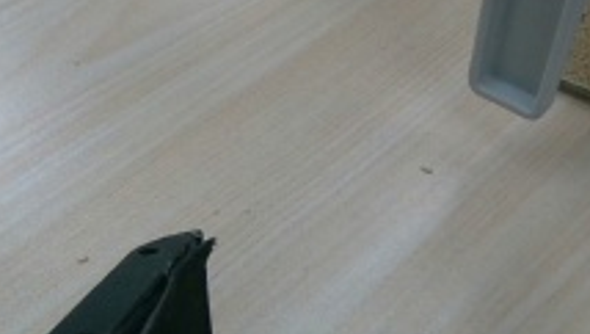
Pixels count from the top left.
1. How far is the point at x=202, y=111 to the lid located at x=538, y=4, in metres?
0.105 m
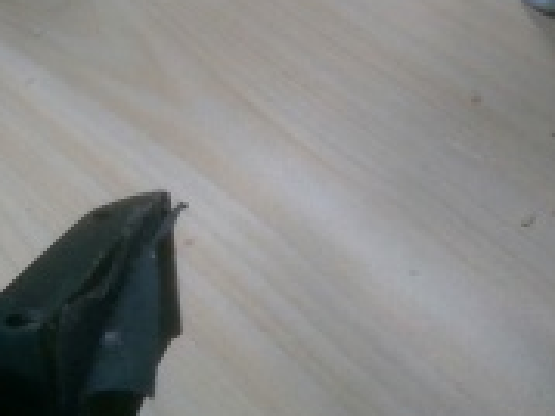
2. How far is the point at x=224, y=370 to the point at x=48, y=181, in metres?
0.066 m
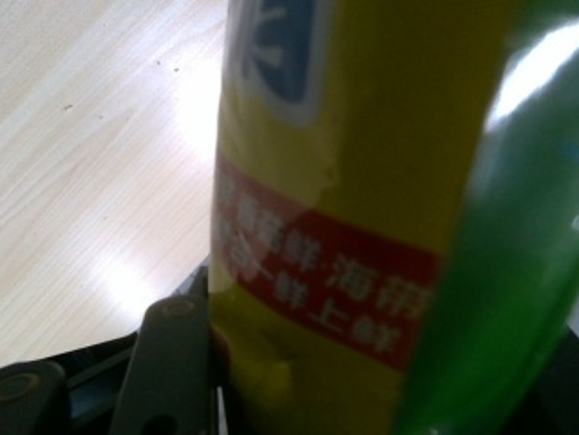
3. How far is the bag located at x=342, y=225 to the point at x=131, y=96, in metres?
0.237 m
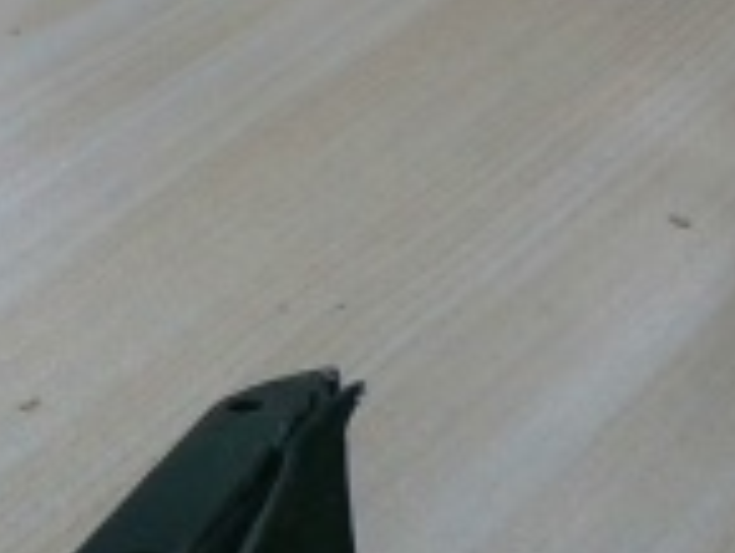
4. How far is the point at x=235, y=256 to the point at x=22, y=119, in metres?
0.051 m
